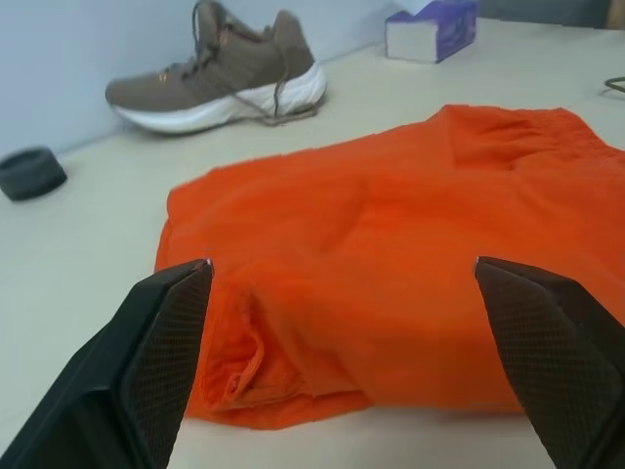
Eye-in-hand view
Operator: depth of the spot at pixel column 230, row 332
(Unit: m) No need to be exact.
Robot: 0.17 m
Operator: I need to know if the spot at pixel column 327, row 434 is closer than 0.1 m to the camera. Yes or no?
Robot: no
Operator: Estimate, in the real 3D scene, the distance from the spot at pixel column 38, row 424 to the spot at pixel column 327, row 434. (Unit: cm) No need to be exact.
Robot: 15 cm
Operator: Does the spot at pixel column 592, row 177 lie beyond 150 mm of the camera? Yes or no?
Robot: yes
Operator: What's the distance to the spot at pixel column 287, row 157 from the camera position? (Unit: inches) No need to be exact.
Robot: 14 in
